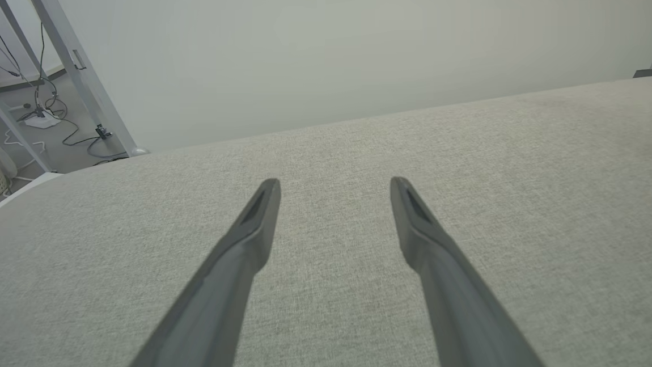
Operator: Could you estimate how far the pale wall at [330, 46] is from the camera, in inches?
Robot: About 16.9 inches
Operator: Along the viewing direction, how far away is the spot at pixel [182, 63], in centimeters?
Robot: About 44.7 centimeters
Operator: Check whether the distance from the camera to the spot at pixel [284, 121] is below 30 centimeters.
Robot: No
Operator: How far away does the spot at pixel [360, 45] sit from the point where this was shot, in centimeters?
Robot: About 43.5 centimeters
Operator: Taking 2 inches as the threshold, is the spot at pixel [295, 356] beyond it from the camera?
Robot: Yes
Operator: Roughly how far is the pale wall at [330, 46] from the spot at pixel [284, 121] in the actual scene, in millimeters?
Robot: About 156 millimeters
